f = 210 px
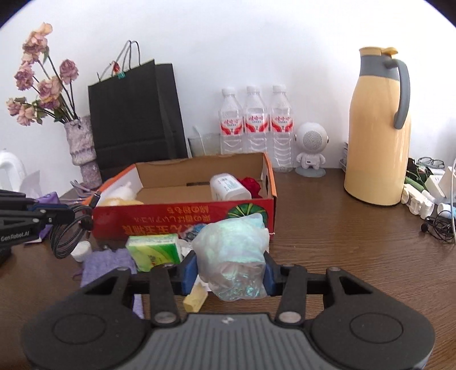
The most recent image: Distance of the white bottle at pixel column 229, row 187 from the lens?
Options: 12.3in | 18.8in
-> 12.3in
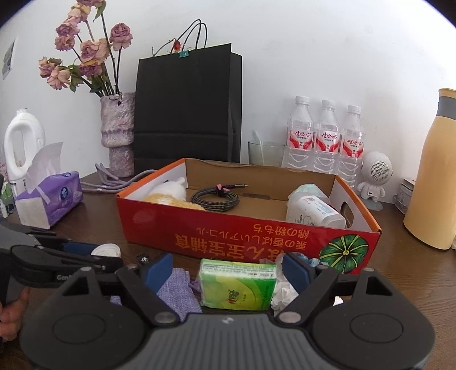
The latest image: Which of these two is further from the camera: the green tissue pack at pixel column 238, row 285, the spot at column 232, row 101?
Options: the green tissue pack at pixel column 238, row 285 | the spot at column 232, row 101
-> the spot at column 232, row 101
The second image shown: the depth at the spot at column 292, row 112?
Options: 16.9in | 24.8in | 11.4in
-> 16.9in
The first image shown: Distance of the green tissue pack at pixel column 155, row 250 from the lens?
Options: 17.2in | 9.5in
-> 9.5in
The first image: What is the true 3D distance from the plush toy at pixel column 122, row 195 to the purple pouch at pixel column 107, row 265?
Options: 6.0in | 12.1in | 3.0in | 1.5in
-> 6.0in
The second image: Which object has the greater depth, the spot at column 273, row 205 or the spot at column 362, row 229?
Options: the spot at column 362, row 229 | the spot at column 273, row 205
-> the spot at column 273, row 205
